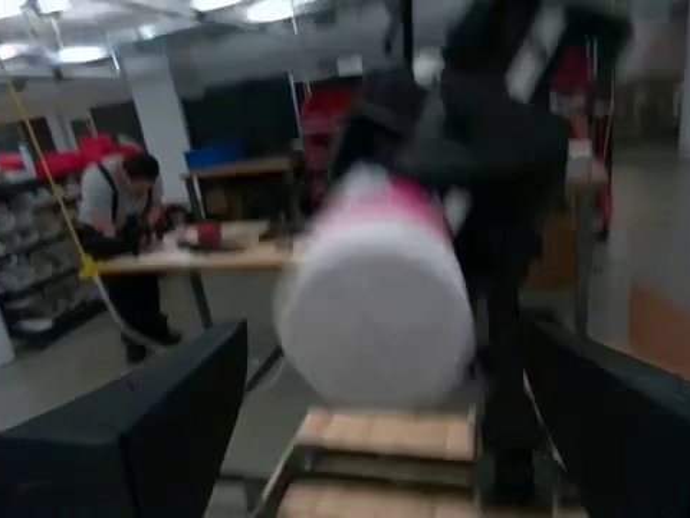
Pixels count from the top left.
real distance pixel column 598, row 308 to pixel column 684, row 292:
1.9 feet
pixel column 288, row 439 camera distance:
7.6 feet
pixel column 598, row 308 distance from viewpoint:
9.7 feet
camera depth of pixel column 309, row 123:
16.9 feet
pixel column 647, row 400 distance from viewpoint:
0.2 feet
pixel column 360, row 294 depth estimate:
0.3 feet
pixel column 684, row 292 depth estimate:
9.7 feet
